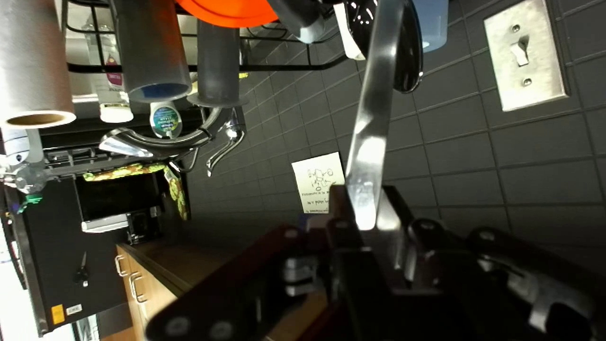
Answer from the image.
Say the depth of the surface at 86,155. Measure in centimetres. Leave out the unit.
113.2
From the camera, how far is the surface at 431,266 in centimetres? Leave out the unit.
10.5
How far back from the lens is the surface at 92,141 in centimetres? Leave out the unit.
103.5
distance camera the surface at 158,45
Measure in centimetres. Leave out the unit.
34.4
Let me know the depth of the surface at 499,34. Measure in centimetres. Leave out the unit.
39.8
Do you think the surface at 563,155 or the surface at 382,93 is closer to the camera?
surface at 382,93
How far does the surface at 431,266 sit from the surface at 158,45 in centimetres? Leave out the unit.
33.7
